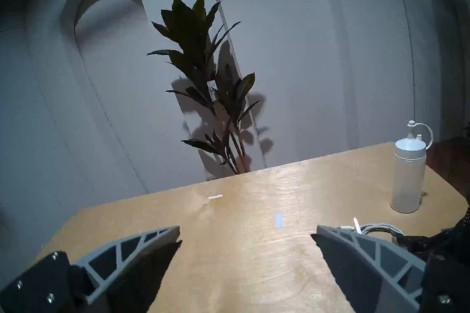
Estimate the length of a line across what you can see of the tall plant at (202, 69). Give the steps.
Real span ≈ 106.1 cm
Edge pixels: (184, 3), (229, 167)
Span in pixels = sqrt((229 - 184)^2 + (167 - 3)^2) = 170 px
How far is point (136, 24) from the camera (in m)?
1.375
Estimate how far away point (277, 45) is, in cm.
147.5
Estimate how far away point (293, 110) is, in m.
1.707
